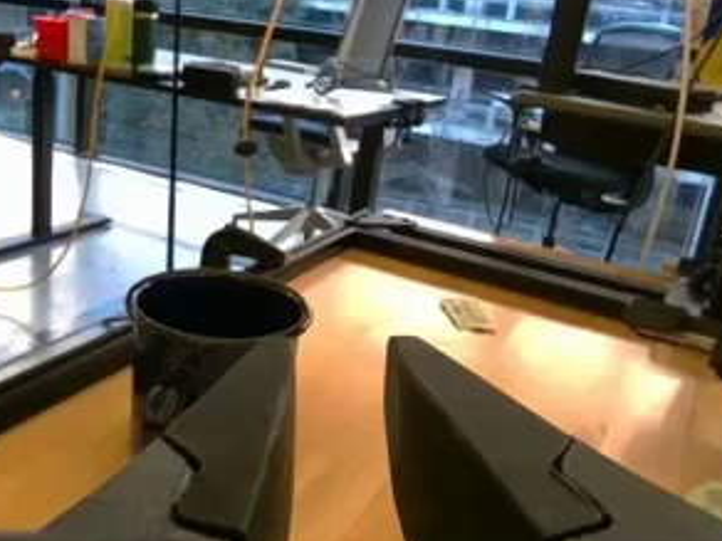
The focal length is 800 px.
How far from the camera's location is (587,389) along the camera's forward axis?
0.624 meters

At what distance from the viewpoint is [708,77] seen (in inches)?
50.08

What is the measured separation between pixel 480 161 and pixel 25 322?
6.051 feet

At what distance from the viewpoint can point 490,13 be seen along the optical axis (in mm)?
3110

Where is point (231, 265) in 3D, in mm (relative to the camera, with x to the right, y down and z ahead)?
(-119, -5, 718)

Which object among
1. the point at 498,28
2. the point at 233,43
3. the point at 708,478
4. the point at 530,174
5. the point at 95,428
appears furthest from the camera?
the point at 233,43

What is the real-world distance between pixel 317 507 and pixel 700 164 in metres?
0.828

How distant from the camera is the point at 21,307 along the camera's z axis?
244.0 cm

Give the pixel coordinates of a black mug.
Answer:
(216,339)

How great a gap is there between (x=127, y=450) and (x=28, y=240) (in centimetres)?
263.6

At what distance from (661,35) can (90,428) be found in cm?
292.8

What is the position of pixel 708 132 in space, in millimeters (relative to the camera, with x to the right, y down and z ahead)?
(429, -175, 1057)

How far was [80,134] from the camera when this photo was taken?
346.8 cm

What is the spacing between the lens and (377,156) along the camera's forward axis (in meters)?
2.424

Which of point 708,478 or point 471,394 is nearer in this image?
point 471,394

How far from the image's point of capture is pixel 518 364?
2.116ft

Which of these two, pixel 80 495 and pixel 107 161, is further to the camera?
pixel 107 161

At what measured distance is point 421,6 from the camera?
10.444ft
